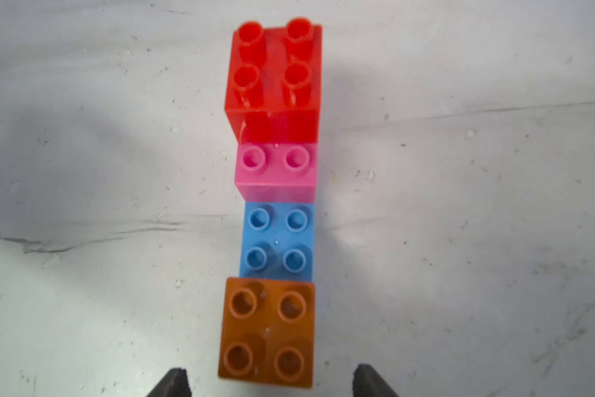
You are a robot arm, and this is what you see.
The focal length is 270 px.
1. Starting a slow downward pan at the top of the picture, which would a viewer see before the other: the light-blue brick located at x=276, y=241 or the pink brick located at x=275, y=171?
The pink brick.
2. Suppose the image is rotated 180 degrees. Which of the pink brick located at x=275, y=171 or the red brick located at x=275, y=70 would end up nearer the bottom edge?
The red brick.
